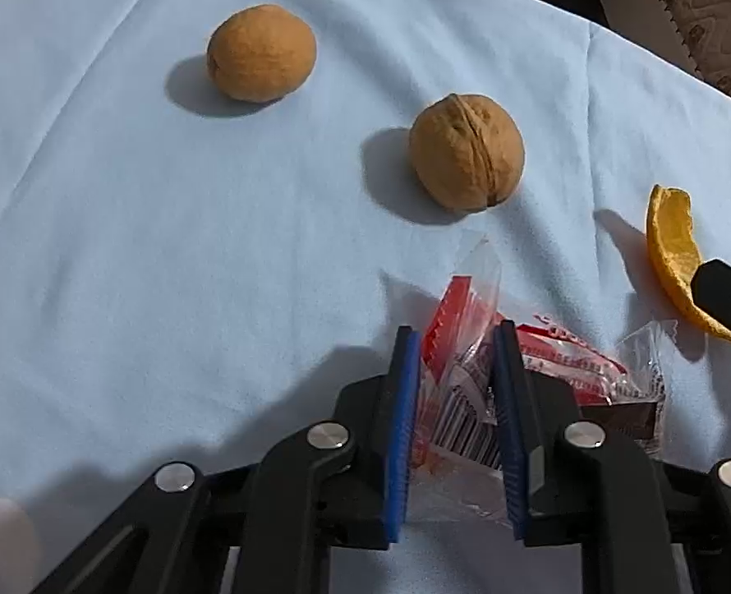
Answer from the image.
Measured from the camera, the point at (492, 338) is 5 in away.
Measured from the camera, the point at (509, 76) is 8 in away.
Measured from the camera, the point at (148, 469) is 4 in away.
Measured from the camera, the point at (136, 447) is 4 in away.
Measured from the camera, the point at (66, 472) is 4 in away.
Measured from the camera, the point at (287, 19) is 6 in away.
